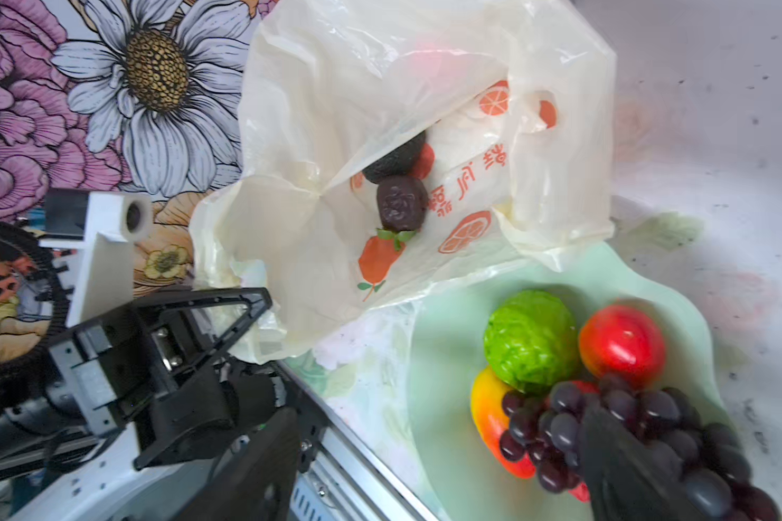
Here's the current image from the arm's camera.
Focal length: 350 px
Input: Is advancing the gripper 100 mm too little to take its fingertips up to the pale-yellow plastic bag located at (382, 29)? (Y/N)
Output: Y
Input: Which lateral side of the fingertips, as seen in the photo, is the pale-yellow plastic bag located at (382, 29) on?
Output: left
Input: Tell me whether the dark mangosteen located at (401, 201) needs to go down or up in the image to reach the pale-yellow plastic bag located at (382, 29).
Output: up
